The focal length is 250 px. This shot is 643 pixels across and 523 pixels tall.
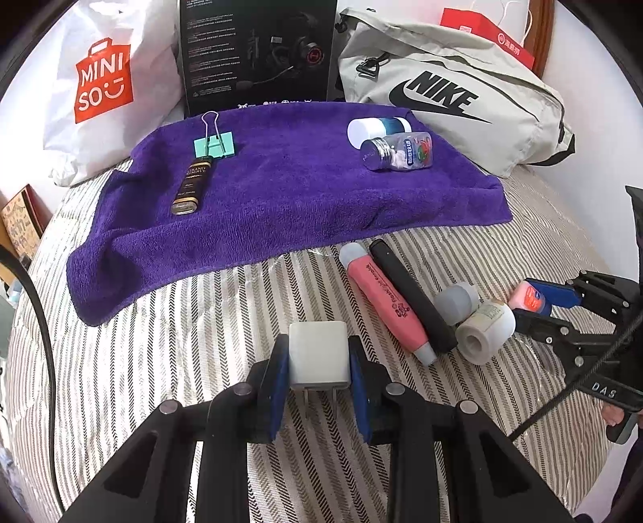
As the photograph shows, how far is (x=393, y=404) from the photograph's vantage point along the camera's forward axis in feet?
0.230

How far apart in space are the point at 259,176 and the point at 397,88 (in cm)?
24.5

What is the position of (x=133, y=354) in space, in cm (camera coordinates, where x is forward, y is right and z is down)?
(11.4, -11.1, 4.5)

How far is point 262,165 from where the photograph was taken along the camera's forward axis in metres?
0.212

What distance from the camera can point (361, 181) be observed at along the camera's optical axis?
0.681 ft

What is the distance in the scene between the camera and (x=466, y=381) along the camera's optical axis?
0.118 meters

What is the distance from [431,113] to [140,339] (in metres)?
0.399

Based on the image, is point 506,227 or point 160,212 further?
point 506,227

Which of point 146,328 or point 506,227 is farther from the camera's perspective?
point 506,227

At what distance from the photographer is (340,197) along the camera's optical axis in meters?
0.141

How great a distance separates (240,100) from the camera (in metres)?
0.274

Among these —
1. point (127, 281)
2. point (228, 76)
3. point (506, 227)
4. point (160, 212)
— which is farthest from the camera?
point (228, 76)

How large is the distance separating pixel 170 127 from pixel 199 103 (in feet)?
0.269

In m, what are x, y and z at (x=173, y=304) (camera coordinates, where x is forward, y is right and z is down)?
(0.134, -0.089, 0.016)

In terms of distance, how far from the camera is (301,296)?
14.5 cm

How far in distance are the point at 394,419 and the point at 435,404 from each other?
17mm

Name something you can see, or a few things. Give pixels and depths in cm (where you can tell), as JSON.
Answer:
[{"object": "pink tube", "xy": [386, 302], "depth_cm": 13.3}, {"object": "dark lip tube", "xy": [192, 185], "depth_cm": 17.9}, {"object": "white charger plug", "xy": [318, 356], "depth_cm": 9.9}, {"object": "grey Nike bag", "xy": [450, 101], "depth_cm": 23.0}, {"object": "black tube", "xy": [414, 298], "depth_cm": 13.1}, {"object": "black box", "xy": [257, 52]}]

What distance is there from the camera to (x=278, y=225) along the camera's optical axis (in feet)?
0.456
